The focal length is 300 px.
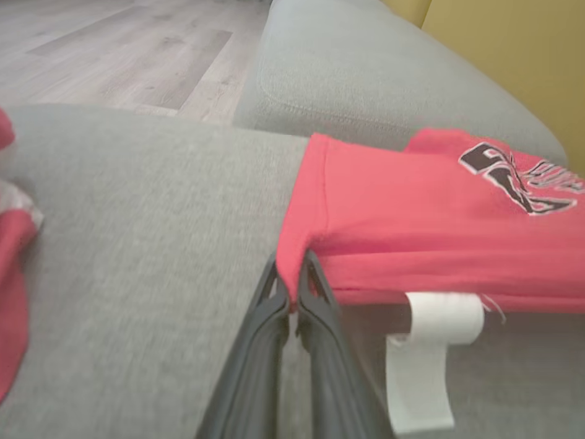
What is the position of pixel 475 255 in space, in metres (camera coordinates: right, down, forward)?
(0.077, 0.015, 0.126)

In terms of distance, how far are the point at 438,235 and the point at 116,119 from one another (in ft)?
0.835

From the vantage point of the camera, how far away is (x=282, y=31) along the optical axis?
26.05 inches

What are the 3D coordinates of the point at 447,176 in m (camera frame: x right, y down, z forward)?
(0.098, -0.027, 0.192)

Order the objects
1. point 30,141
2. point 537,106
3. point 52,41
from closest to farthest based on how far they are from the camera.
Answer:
point 30,141, point 537,106, point 52,41

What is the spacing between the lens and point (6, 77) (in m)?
1.039

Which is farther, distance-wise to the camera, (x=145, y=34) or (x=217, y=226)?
(x=145, y=34)

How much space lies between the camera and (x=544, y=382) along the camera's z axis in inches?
4.79

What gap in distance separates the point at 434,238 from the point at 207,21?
8.031 feet

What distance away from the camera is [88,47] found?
136.2 centimetres

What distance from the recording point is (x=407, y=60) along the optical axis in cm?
57.0

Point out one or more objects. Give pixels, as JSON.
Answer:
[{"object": "white tag", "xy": [430, 349]}]

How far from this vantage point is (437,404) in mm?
107

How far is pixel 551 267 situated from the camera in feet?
0.403

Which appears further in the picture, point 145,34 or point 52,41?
point 145,34

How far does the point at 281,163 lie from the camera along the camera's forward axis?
0.230 meters

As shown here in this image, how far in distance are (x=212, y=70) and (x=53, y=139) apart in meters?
1.355

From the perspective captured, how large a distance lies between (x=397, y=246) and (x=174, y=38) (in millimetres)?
1964
